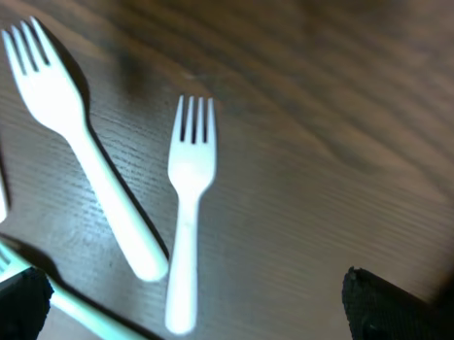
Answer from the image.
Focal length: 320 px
Relative to my fingers, the pale fork @ (3,263) is on my left.
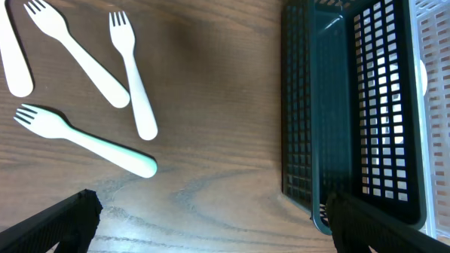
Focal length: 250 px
Relative to my fingers, the black basket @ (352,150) is on my right.
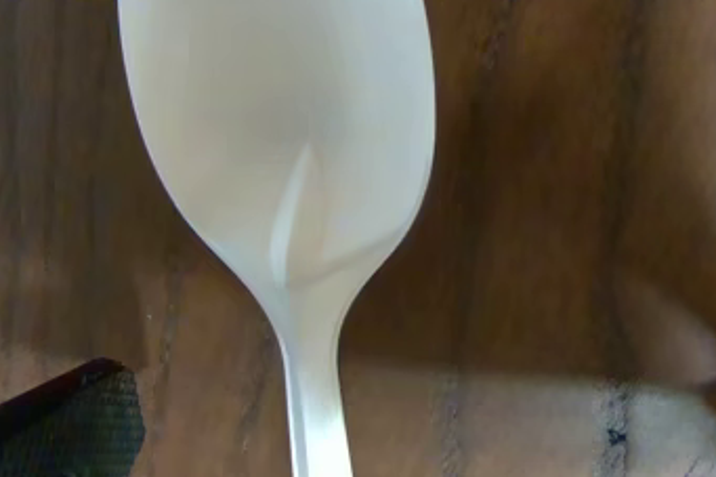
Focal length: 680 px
Relative to my fingers, the spoon handle is on my left.
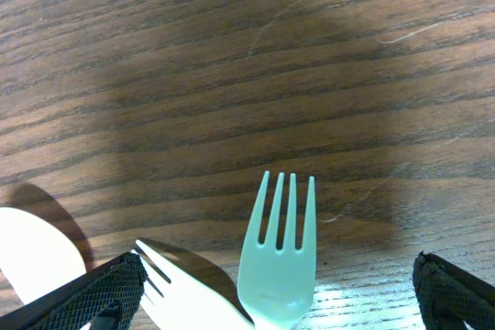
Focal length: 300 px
Relative to my fingers, the white spoon @ (36,255) is on my left.
